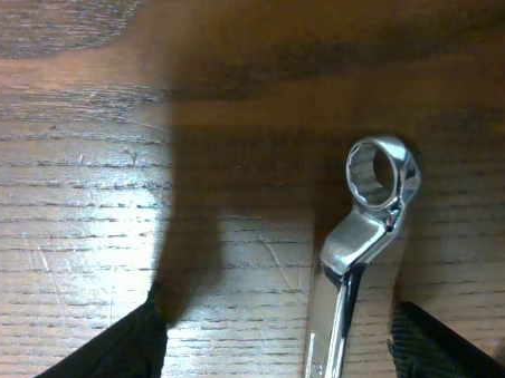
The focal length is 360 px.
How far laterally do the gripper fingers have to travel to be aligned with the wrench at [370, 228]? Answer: Right by 0.8 inches.
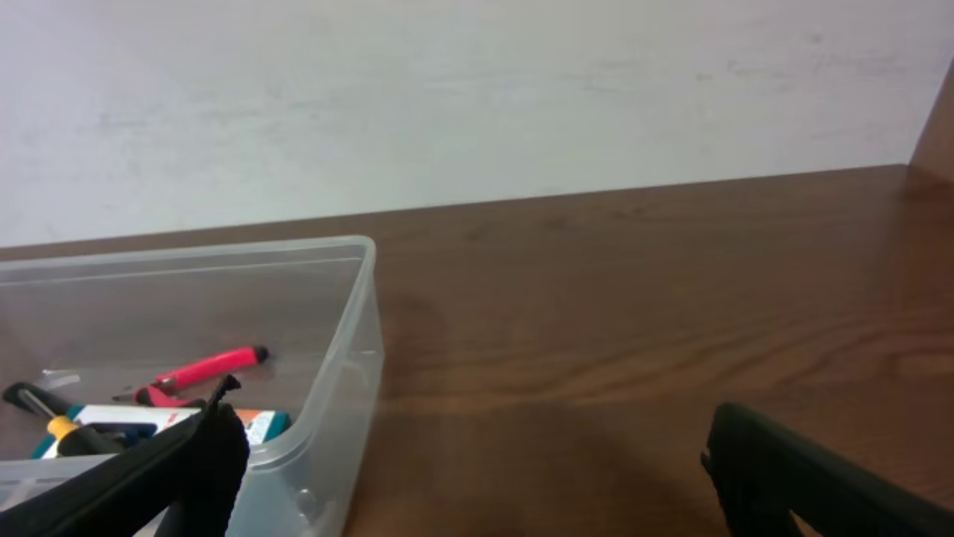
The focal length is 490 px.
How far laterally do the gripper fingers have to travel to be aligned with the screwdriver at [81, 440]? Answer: Left by 8.4 inches.
